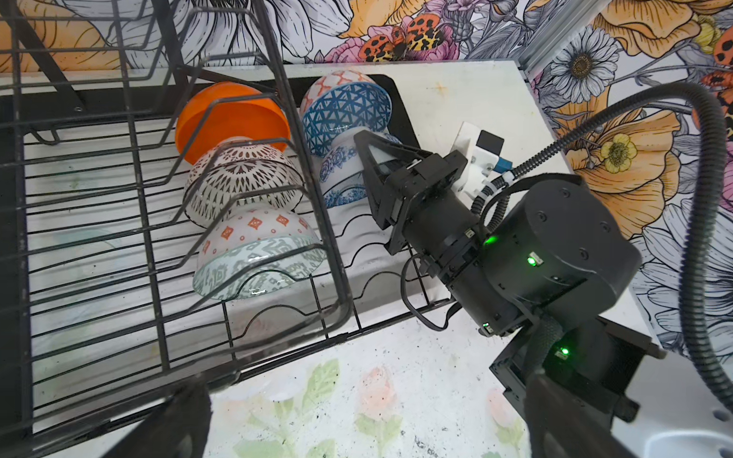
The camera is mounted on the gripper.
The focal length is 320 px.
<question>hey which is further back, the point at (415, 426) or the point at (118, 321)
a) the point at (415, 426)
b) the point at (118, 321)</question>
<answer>a</answer>
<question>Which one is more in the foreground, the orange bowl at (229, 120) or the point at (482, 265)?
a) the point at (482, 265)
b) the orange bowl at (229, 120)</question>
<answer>a</answer>
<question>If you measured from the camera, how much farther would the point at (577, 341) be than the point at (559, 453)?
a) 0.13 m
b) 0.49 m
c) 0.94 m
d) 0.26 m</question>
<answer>a</answer>
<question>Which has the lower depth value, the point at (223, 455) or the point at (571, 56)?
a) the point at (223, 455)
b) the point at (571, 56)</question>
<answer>a</answer>
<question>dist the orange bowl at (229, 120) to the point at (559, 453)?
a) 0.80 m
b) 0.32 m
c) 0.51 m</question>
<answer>b</answer>
